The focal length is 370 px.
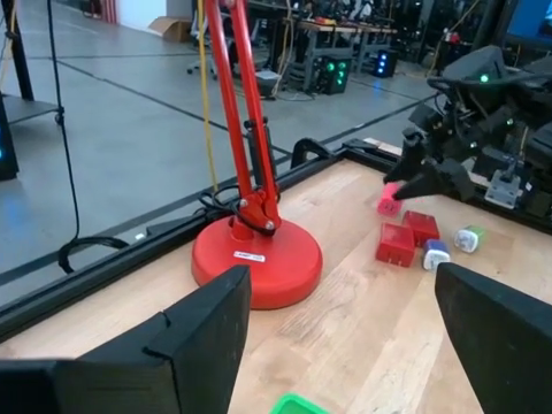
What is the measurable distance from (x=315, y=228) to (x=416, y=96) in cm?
560.2

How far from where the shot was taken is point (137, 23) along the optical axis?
6132 mm

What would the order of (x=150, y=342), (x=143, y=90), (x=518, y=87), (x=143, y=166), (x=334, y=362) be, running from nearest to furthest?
(x=150, y=342)
(x=334, y=362)
(x=518, y=87)
(x=143, y=166)
(x=143, y=90)

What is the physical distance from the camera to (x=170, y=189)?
2.278m

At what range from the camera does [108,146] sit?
267.7cm

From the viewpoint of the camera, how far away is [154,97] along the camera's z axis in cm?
376.8

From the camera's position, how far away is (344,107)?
4.473 m

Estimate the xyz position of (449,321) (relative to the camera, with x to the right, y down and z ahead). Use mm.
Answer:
(46, 30, 94)

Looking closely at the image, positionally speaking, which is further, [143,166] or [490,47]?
[143,166]

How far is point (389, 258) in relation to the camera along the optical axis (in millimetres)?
462

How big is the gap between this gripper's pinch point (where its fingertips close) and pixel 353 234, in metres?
0.415

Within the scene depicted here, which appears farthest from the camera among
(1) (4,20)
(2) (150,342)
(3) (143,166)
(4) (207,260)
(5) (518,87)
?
(1) (4,20)

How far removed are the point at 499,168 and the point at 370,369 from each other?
0.603 metres

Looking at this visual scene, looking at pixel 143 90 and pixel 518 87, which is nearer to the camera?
pixel 518 87

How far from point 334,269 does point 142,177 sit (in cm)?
211.3

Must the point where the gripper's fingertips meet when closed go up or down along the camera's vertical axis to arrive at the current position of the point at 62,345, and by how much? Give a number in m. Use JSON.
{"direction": "down", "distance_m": 0.091}

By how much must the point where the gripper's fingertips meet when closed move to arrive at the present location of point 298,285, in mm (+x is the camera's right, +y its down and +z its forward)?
(4, 60, 270)

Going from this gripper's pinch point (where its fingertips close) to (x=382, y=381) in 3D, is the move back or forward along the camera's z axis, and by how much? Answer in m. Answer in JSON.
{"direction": "forward", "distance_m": 0.204}

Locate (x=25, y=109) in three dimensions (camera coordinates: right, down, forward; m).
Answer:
(-1.741, -0.679, 2.746)

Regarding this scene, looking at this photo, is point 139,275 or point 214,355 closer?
point 214,355

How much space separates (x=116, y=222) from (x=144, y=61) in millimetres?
3725

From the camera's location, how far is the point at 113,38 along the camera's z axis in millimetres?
5701

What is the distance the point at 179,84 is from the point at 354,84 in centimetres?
268.5

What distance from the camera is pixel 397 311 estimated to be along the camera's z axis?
389 mm

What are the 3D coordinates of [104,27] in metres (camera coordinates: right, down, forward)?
(-2.723, -2.869, 6.167)

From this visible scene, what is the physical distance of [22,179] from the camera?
2145 mm

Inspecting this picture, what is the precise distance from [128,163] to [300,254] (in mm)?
2314
